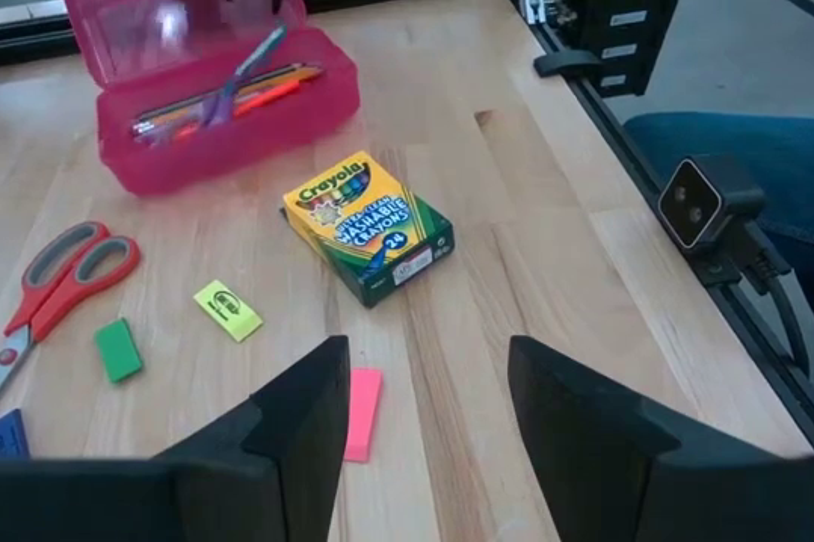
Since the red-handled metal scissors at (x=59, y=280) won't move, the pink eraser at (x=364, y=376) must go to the left in the image to meet it.
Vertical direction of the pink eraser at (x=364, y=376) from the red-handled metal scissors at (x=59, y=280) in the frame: down
